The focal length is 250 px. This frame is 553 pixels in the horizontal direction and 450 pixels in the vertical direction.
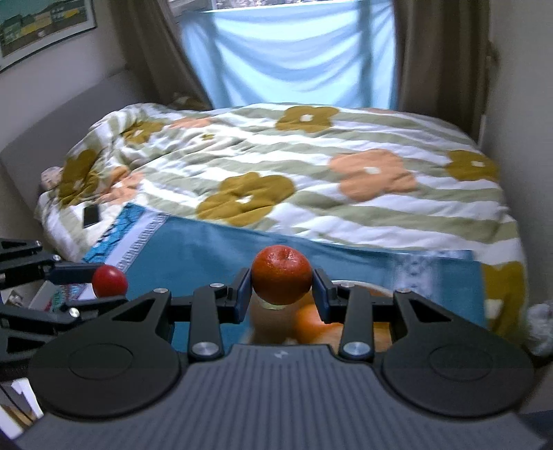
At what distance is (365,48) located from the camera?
1158 mm

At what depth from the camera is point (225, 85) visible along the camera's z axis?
154.3 centimetres

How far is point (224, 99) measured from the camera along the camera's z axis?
63.56 inches

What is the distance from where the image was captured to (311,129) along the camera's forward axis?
1025mm

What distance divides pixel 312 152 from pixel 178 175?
51.7 centimetres

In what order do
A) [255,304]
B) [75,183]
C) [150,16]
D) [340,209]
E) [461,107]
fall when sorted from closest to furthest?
[255,304] → [340,209] → [75,183] → [461,107] → [150,16]

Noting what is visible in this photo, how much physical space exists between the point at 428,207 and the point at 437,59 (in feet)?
2.80

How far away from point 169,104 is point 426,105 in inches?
65.69

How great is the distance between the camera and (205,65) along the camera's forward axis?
4.825ft

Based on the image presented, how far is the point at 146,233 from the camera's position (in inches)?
16.85

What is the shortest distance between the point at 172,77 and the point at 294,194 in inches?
55.10

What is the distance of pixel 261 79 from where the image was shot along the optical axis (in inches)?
57.22

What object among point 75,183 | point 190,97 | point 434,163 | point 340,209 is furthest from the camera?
point 190,97

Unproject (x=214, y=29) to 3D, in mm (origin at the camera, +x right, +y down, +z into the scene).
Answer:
(-405, -1144, 1279)

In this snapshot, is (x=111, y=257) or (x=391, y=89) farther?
(x=391, y=89)

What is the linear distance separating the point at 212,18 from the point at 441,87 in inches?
54.66

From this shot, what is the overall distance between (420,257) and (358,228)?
324 millimetres

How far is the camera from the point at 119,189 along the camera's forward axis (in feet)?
3.02

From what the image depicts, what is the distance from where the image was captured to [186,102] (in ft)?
5.13

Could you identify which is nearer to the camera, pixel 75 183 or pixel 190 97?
pixel 75 183

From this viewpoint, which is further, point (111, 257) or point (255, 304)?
point (111, 257)

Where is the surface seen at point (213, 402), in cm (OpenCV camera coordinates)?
(-1.3, 3.7, 3.9)

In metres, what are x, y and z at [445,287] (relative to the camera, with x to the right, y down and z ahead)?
(0.214, 0.097, 0.272)
